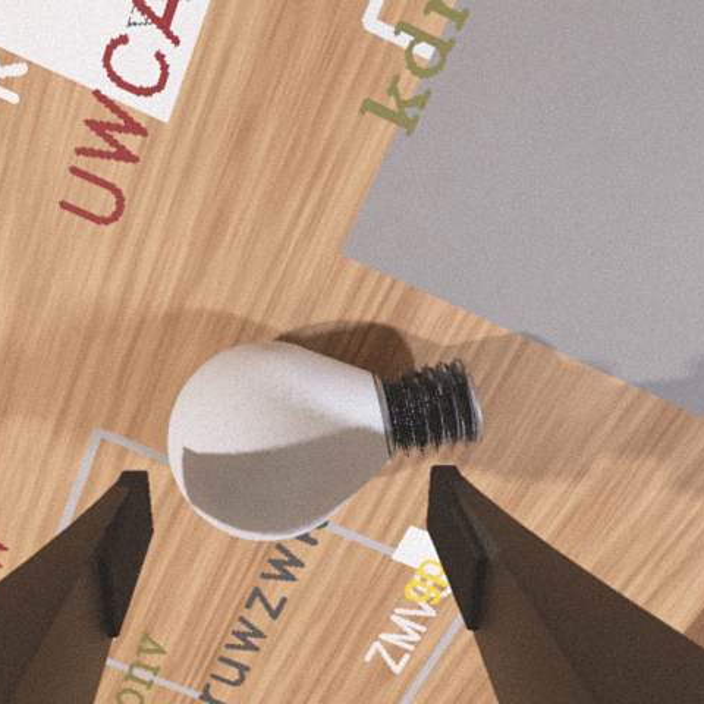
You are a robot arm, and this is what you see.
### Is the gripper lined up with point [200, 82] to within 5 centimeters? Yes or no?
No.

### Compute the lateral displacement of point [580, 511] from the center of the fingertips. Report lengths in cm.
Right by 10.3 centimeters.

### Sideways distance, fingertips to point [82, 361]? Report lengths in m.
Left by 0.069 meters.

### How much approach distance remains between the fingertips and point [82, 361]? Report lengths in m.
0.063 meters.

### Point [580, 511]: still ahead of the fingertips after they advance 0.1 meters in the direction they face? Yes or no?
No.

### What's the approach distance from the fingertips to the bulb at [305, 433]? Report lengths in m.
0.007 meters.

